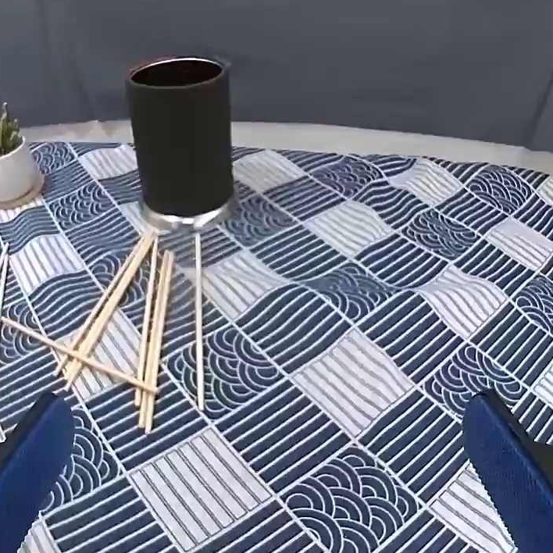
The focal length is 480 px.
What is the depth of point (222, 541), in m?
0.277
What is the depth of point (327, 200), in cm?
55.7
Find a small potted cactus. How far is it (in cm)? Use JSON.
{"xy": [5, 166], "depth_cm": 52.3}
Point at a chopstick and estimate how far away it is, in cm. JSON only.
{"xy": [92, 364], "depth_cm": 37.4}
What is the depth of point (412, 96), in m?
0.632
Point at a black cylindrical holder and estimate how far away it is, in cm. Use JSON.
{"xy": [179, 100], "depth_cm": 43.1}
